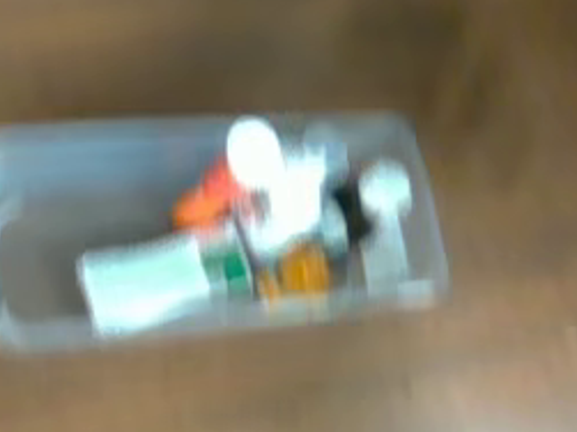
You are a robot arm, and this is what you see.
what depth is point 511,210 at 72.3 cm, roughly.
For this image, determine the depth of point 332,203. Point 332,203 sits about 56.8 cm away.
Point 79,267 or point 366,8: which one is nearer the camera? Point 79,267, it seems.
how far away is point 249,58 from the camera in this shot 66.1 cm or so.
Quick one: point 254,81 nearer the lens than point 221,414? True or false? false
